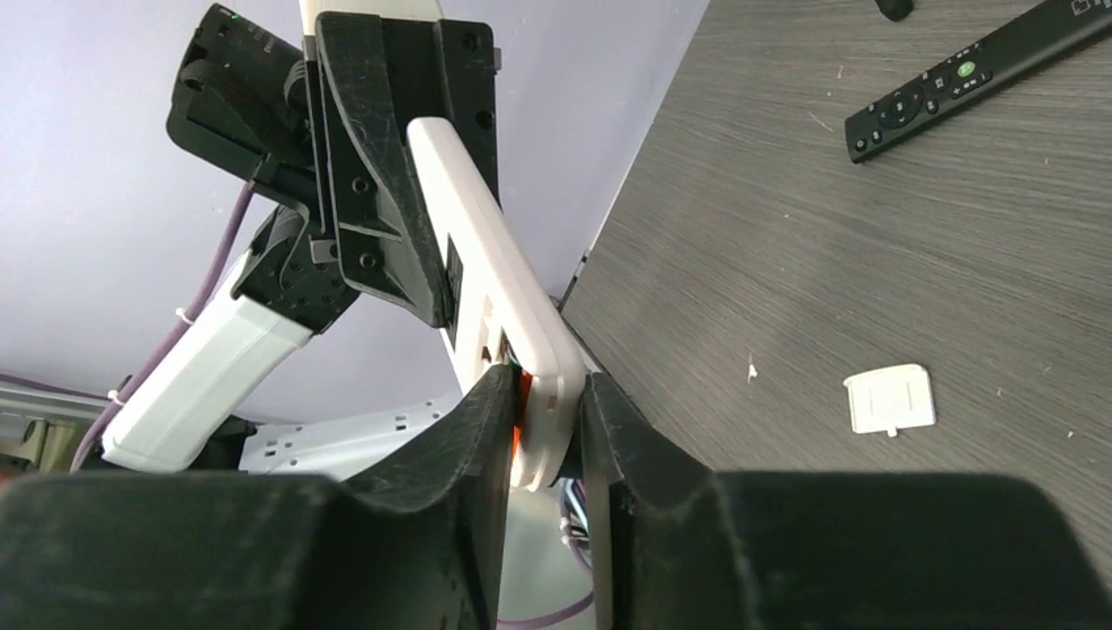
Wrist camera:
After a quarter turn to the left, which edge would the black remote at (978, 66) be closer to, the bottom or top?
Top

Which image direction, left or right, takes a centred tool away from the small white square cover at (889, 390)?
Left

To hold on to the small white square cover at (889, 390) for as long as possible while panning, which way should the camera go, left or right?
Right

